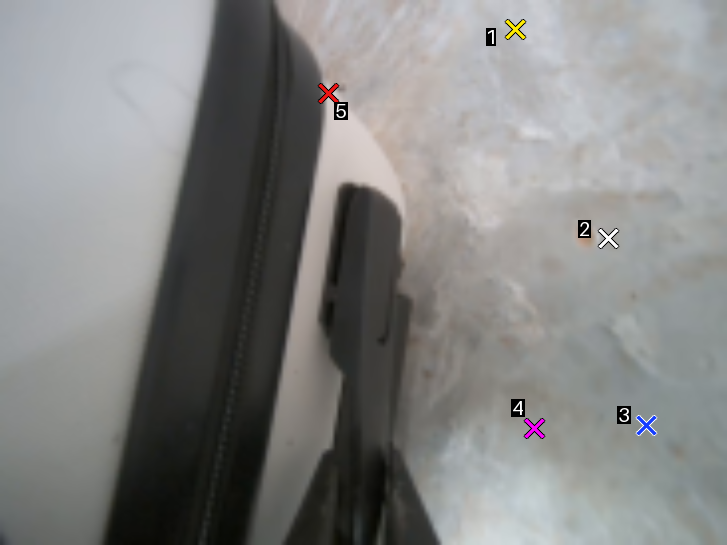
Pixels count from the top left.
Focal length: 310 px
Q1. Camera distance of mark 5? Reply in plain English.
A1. The camera sees mark 5 at a depth of 9.1 centimetres.

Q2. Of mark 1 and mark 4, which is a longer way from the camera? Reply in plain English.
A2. Of mark 1 and mark 4, the one with the larger depth is mark 1.

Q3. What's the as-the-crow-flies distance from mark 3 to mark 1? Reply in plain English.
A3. Mark 1 lies at a distance from mark 3 of about 17.3 centimetres.

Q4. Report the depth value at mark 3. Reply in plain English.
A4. The z-distance from the camera to mark 3 is 10.7 centimetres.

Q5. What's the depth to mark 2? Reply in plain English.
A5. The camera is separated from mark 2 by 12.4 centimetres.

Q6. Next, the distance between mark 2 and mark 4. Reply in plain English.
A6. The Euclidean distance from mark 2 to mark 4 measures 7.7 centimetres.

